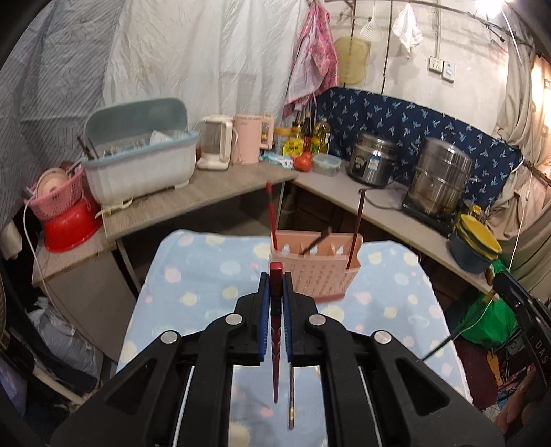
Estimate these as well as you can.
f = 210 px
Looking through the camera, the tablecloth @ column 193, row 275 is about 18.0 inches away.
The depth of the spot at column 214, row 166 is 34.2 inches.
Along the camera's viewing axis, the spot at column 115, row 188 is 19.5 inches out.
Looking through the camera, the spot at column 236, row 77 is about 35.1 inches away.
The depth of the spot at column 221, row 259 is 19.9 inches.
